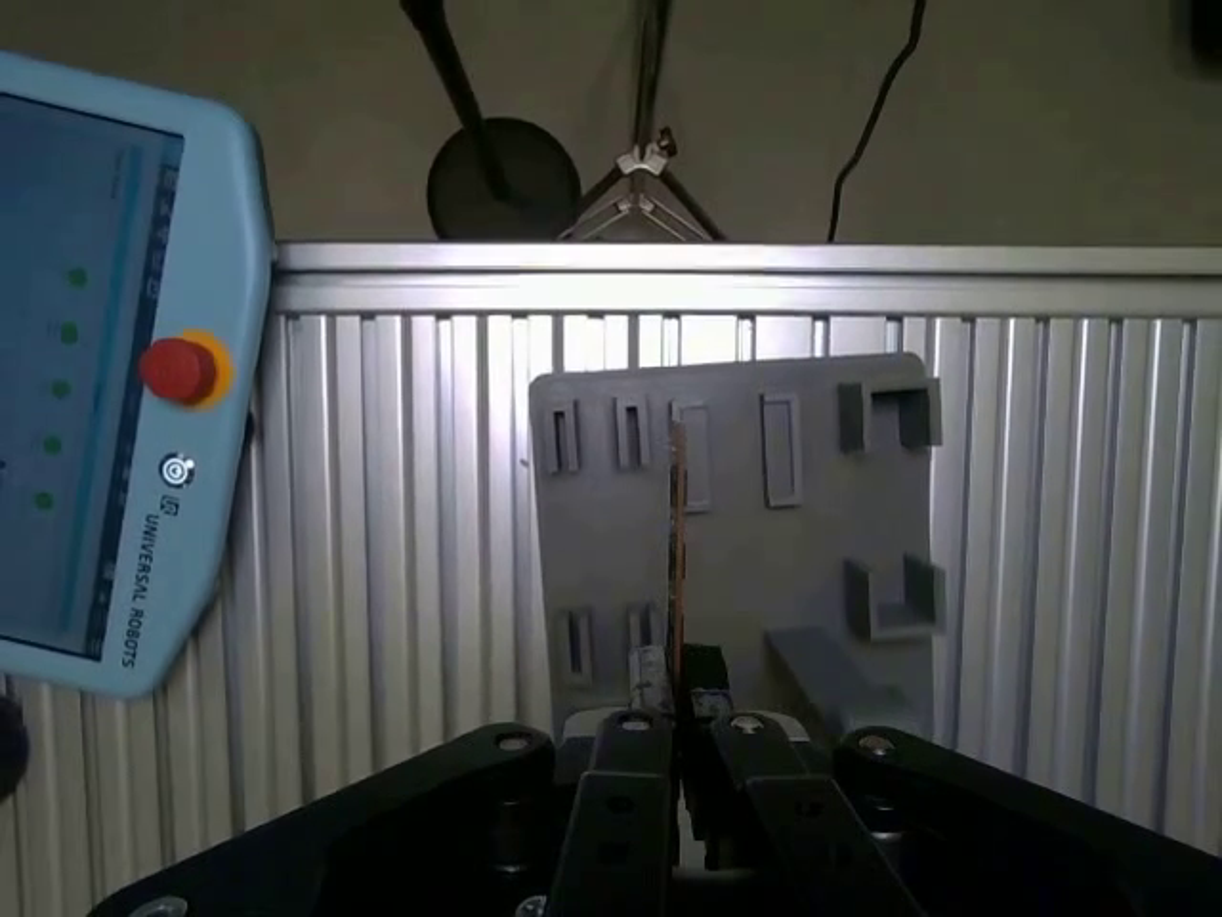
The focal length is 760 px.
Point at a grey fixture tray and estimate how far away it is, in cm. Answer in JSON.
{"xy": [812, 577], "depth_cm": 40.0}
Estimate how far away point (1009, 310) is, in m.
0.397
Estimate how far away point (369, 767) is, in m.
0.412
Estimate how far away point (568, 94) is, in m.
1.229
